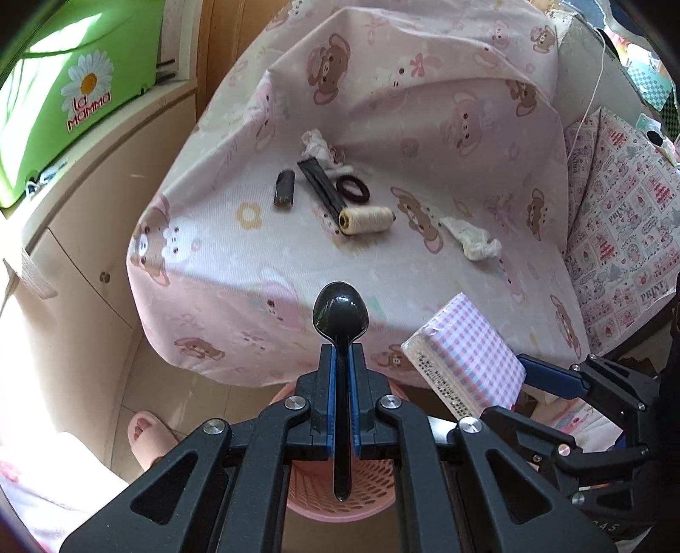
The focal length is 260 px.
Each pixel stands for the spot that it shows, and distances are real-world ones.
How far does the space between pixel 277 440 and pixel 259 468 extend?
0.011 metres

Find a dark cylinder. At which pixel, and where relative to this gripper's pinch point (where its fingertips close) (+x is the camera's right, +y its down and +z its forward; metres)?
(284,195), offset (-0.049, -0.116, 0.095)

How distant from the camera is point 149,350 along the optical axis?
1.591 ft

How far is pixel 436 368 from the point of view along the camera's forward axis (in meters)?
0.121

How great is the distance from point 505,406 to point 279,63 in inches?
14.38

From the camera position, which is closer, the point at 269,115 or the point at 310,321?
the point at 310,321

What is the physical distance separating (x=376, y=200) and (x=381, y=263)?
0.088 m

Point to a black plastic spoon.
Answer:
[341,317]

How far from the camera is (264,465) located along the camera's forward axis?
0.053 meters

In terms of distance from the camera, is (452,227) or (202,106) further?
(202,106)

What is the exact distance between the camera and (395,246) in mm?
238

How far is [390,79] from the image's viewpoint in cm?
22.1

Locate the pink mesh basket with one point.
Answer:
(374, 501)

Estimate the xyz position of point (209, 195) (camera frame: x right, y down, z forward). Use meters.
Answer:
(-0.122, -0.083, 0.215)

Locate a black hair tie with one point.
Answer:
[352, 188]

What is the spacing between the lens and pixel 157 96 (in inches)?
11.71

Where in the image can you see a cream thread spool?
(365, 220)

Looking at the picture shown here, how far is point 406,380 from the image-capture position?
1.123ft

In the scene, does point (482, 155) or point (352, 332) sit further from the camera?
point (482, 155)

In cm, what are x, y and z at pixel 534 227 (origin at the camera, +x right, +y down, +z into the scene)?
(34.1, -9.8, 35.4)

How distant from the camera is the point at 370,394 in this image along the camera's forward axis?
0.084 m

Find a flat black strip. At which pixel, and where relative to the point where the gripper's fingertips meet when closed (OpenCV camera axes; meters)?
[321,187], offset (-0.016, -0.129, 0.111)

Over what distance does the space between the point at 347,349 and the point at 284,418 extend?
0.166 ft
